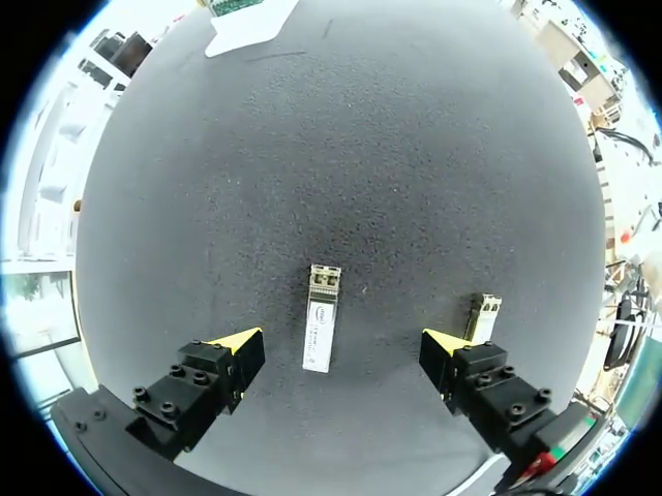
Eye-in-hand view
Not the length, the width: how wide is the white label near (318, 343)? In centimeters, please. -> 1.4 cm.
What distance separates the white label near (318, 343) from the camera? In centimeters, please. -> 10.2 cm.
